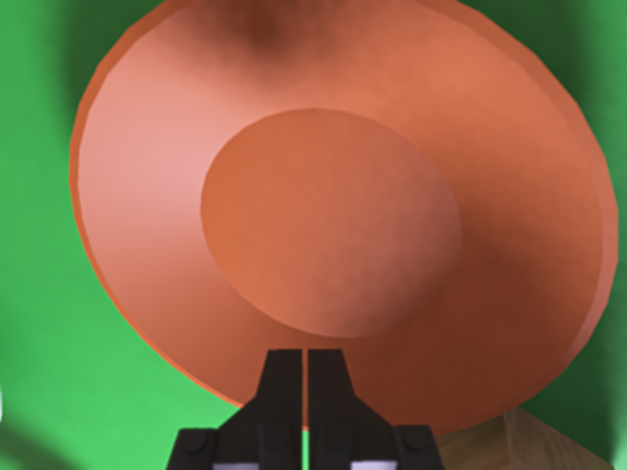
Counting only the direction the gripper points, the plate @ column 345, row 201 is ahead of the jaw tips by 4.7 centimetres.
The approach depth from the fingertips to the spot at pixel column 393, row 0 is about 3.3 centimetres.
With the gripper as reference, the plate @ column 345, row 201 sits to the right.
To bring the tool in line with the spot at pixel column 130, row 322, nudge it left.
